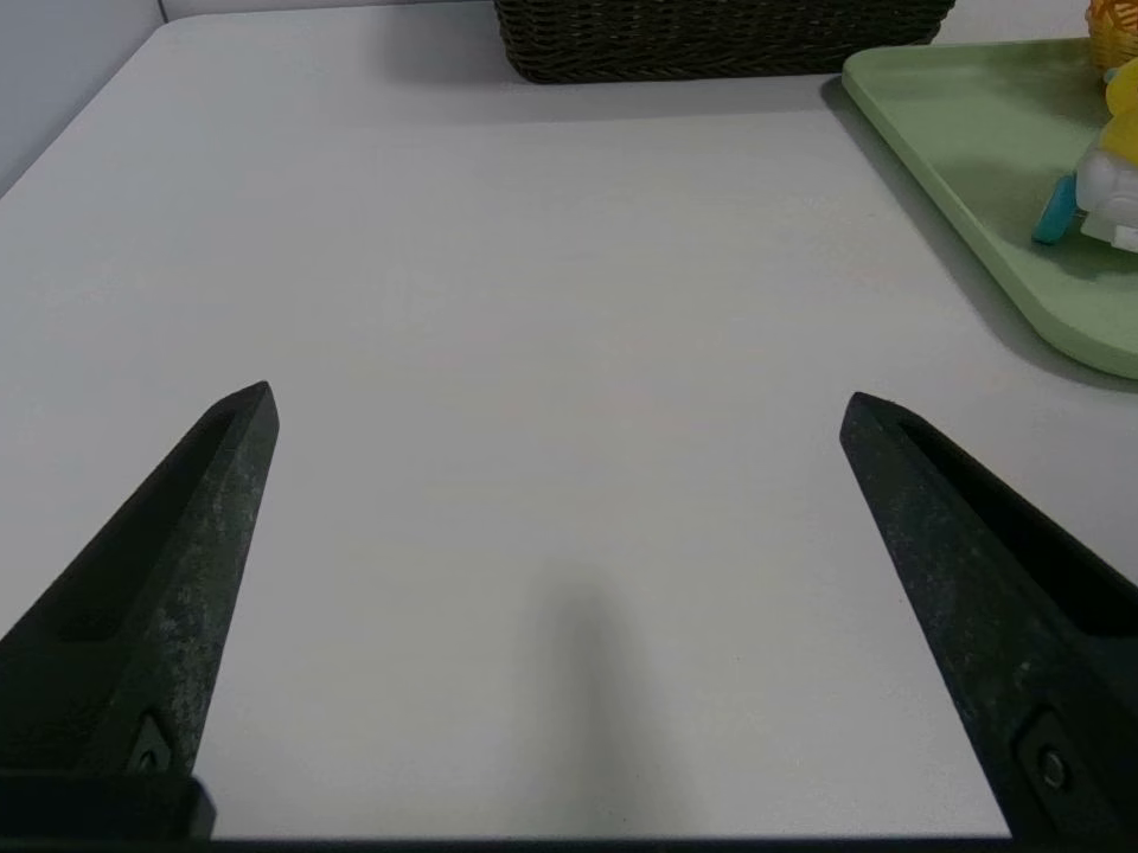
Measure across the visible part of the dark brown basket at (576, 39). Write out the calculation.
Actual span ~ 23.2 cm
Edge pixels: (504, 41), (928, 41)
Apparent span = 928 - 504 = 424 px
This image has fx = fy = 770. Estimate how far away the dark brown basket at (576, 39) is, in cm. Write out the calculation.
Distance from the camera = focal length * actual span / apparent span = 770 * 23.2 / 424 = 42.1 cm
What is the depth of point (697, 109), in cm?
40.4
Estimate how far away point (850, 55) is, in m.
0.418
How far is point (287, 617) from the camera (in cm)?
19.9
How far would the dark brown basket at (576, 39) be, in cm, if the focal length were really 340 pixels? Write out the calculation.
Distance from the camera = focal length * actual span / apparent span = 340 * 23.2 / 424 = 18.6 cm
